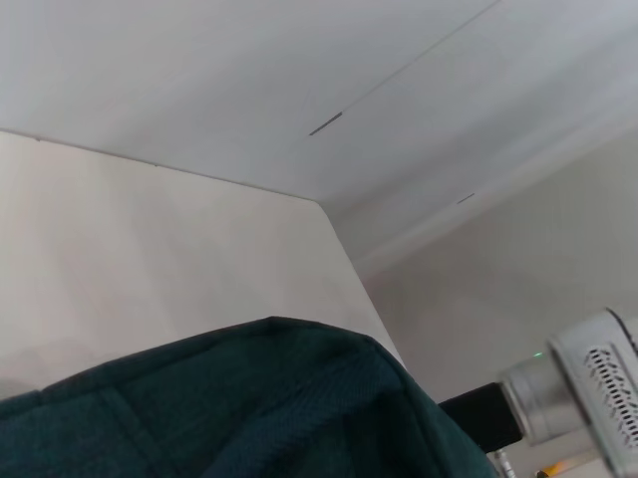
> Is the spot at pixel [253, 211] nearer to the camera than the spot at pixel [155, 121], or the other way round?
The spot at pixel [155, 121]
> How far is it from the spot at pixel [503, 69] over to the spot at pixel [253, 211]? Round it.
34cm
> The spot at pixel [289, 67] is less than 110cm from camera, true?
Yes
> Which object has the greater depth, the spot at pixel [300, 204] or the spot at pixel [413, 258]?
The spot at pixel [413, 258]
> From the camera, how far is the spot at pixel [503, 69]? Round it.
73cm
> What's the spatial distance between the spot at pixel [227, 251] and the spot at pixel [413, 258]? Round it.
103cm
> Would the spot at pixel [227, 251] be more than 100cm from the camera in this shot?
No
